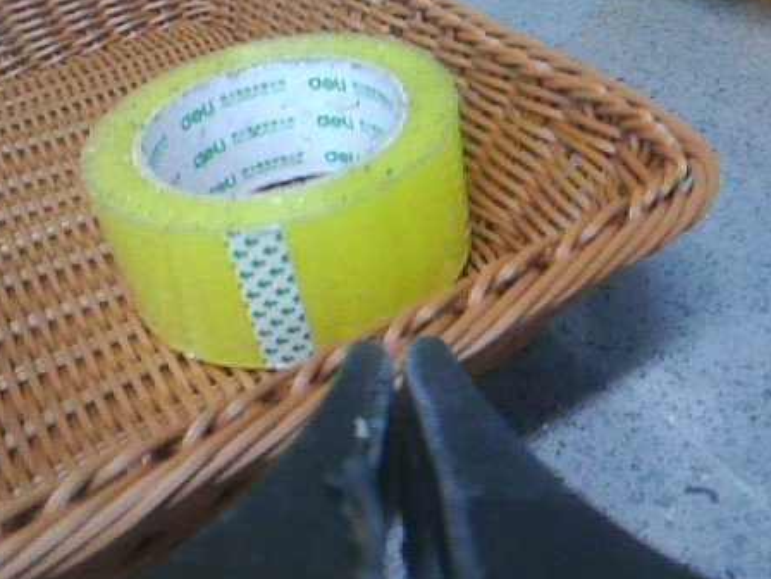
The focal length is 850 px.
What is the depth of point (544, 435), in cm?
23.1
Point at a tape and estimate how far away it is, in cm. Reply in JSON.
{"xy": [333, 207], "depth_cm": 20.9}
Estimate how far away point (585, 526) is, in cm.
6.6
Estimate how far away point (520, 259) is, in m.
0.191
